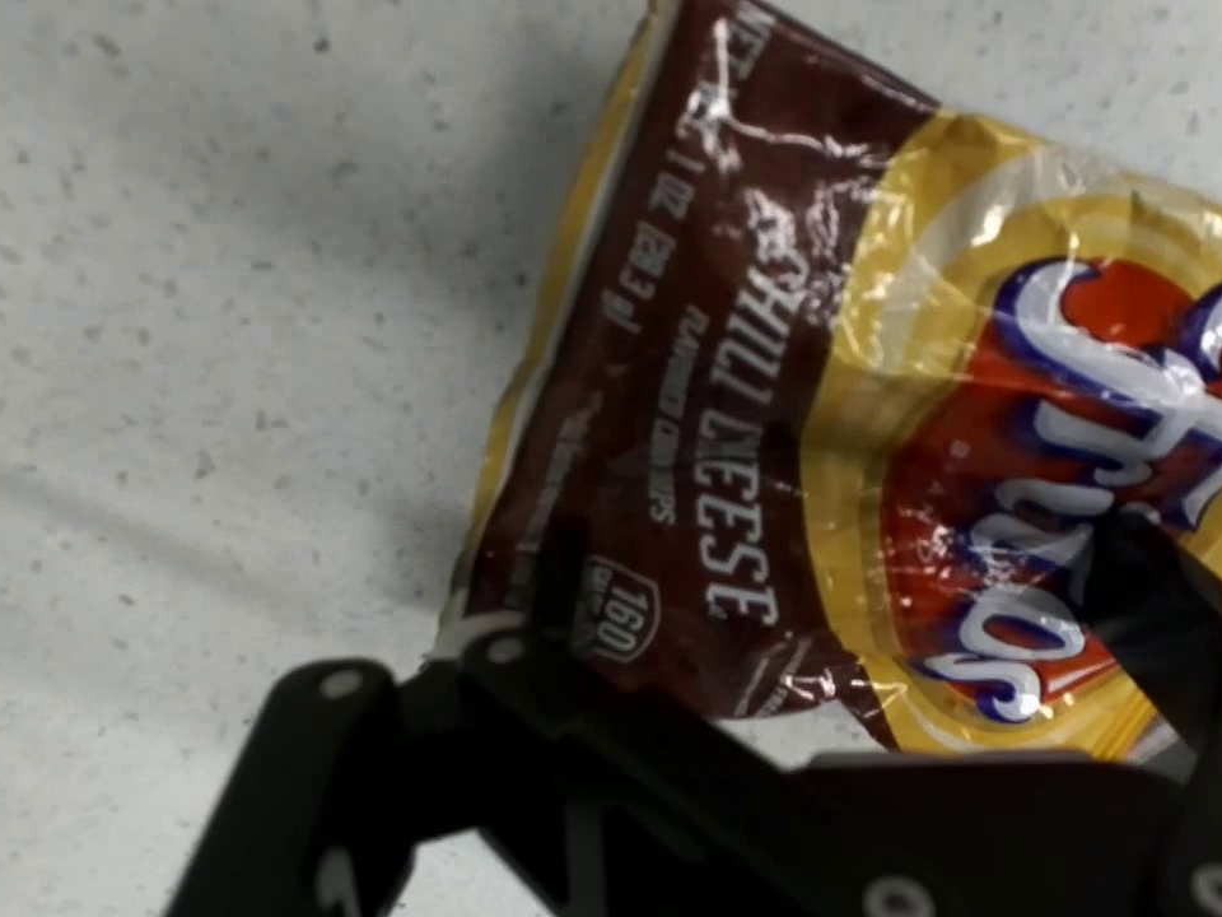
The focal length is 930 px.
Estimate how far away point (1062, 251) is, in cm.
13.3
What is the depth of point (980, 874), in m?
0.083
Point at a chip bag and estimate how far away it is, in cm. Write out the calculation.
Pixel: (915, 341)
Edge pixels: (849, 706), (1072, 151)
Size in the image = √((1072 - 849)² + (706 - 151)²) = 598 px
Real size ≈ 9.4 cm
Distance = focal length · real size / size in the image = 930 · 9.4 / 598 = 14.6 cm
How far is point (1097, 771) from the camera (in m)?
0.097
